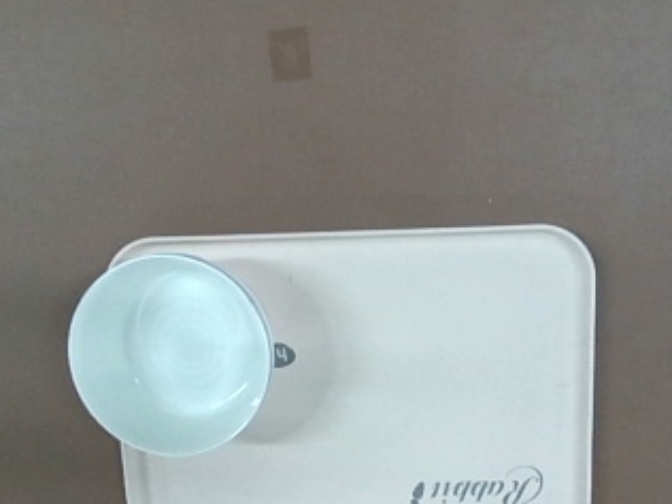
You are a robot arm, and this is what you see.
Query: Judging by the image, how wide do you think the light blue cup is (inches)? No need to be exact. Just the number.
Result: 5
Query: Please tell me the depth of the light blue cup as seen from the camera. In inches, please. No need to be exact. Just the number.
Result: 21
